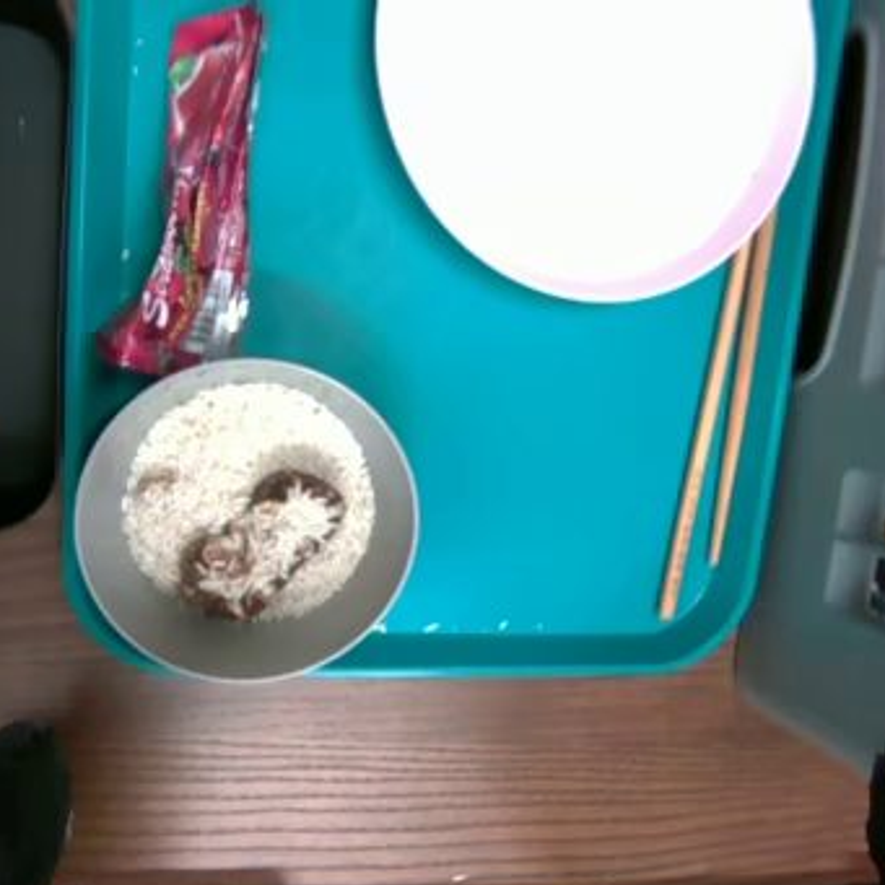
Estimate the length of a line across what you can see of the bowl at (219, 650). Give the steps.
Real size ~ 12.1 cm
Edges: (73, 520), (416, 520)
Apparent size = 416 - 73 = 343 px
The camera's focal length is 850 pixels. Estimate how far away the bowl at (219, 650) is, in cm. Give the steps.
Depth = focal length * real size / apparent size = 850 * 12.1 / 343 = 30.0 cm
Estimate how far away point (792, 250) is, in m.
0.379
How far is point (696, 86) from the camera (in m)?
0.360
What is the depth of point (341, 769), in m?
0.378
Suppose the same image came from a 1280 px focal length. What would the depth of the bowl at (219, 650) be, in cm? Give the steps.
Depth = focal length * real size / apparent size = 1280 * 12.1 / 343 = 45.2 cm
